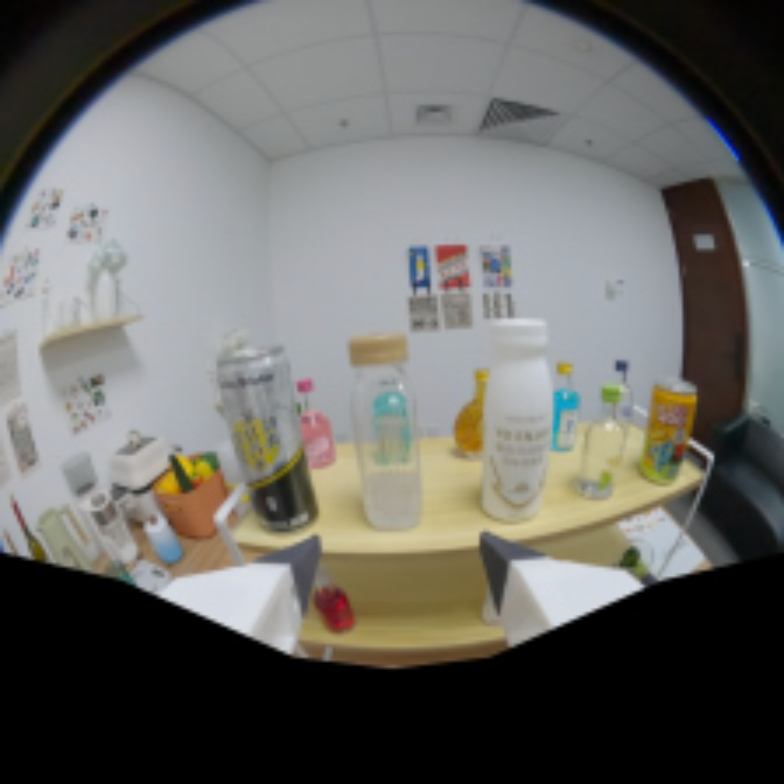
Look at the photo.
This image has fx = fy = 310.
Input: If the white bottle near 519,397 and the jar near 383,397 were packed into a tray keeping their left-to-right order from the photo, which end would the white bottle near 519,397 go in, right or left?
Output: right
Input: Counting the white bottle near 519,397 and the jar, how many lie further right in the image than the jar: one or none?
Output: one
